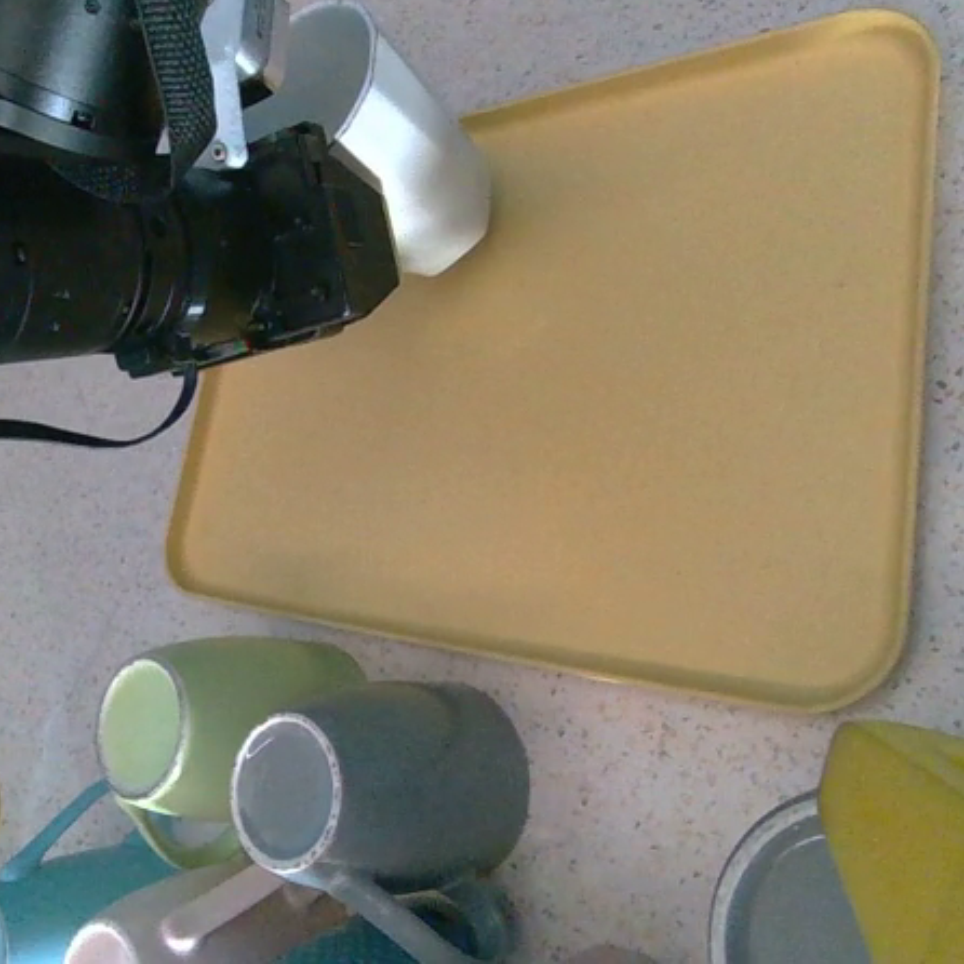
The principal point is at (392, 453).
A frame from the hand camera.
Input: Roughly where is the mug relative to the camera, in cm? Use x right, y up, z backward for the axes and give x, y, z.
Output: 0.4, 12.9, -34.3
